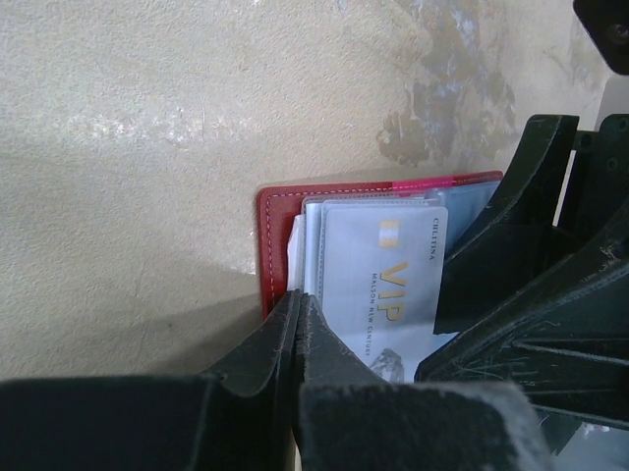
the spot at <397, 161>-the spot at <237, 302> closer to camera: spot at <237, 302>
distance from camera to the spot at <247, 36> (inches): 5.0
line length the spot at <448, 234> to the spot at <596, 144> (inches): 2.7
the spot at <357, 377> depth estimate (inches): 2.9
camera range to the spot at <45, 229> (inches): 4.0
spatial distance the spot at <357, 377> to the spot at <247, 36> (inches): 4.4
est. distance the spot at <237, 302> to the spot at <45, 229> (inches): 2.5
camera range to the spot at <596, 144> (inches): 6.1
